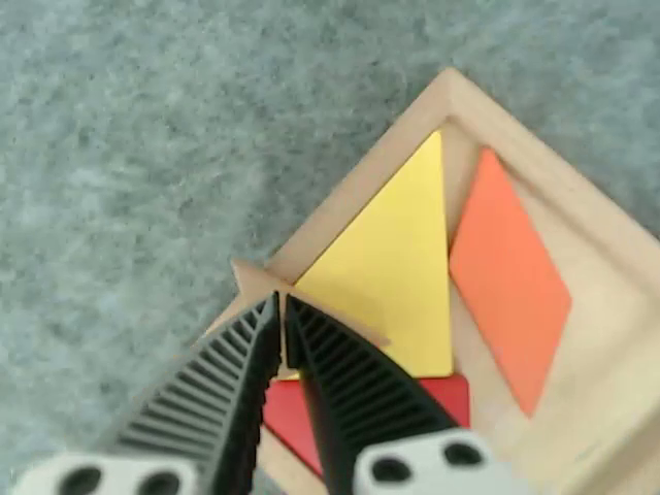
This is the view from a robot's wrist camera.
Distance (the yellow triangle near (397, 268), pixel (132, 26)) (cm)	10.3
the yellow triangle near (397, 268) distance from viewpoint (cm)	12.4
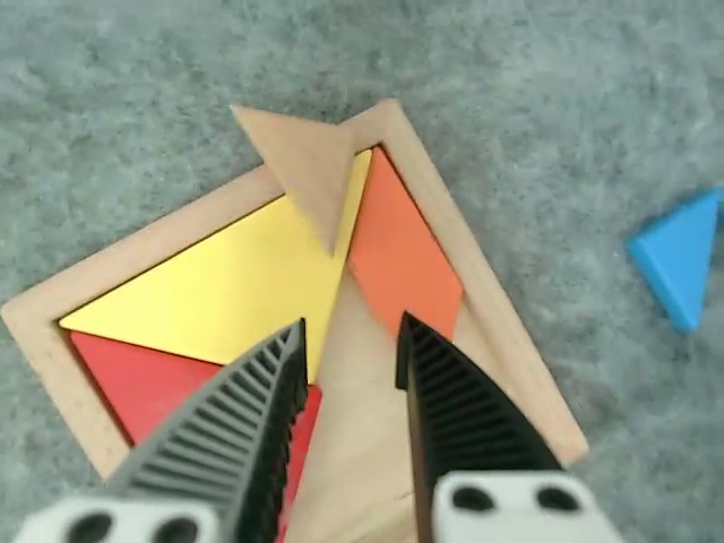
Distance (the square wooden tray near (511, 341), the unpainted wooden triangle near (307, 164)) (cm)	7.3
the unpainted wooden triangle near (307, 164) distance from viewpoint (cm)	13.1
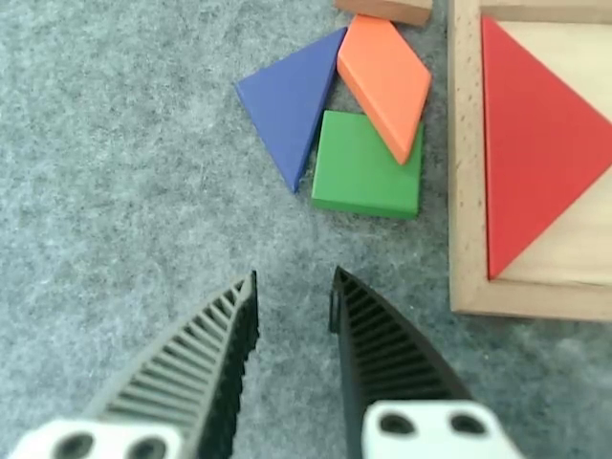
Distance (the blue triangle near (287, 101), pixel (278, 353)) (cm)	8.4
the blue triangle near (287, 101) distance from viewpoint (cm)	15.0
